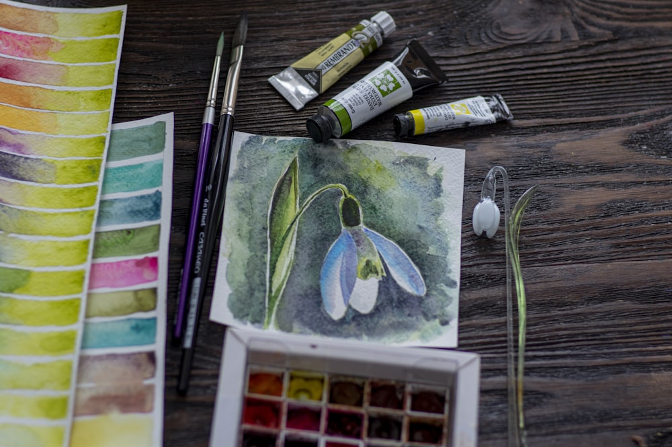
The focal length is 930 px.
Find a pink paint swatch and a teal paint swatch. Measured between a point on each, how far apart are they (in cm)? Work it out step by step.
Pink paint swatch: pixel (123, 273), depth ≈ 50.8 cm
Teal paint swatch: pixel (119, 333), depth ≈ 49.4 cm
Difference in the image plane ≈ 3.1 cm
Depth difference = 50.8 − 49.4 = 1.4 cm
Distance = √(difference in the image plane² + depth difference²) = √(3.1² + 1.4²) = 3.4 cm
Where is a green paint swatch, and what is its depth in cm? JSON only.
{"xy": [121, 303], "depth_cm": 50.1}
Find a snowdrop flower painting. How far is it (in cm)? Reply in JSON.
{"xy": [341, 239], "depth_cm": 53.2}
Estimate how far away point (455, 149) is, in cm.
56.7
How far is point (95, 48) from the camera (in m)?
0.567
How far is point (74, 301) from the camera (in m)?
0.496
